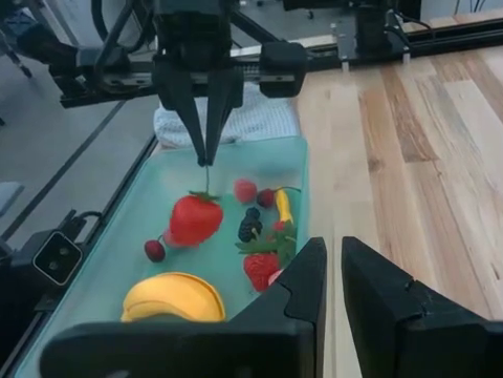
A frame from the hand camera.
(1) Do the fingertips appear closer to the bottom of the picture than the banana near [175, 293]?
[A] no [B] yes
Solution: A
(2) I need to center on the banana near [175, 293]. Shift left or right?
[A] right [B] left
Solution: B
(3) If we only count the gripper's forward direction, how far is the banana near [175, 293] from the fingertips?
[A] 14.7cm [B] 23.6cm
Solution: A
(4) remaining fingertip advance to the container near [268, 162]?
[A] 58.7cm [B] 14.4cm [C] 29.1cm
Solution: C
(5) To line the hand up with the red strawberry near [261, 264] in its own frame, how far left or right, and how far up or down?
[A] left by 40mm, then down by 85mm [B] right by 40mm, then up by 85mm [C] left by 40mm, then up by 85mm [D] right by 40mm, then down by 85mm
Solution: A
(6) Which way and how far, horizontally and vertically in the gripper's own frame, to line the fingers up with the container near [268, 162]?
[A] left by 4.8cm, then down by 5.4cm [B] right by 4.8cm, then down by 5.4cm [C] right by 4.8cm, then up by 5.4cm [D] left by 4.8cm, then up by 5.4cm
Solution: A
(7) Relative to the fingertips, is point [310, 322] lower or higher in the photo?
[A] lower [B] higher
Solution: A
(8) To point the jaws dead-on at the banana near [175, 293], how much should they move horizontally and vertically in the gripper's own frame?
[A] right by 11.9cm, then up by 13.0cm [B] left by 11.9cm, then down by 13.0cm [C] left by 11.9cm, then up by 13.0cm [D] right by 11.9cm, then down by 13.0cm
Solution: B
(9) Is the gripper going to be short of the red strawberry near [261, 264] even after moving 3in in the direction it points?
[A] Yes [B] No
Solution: A
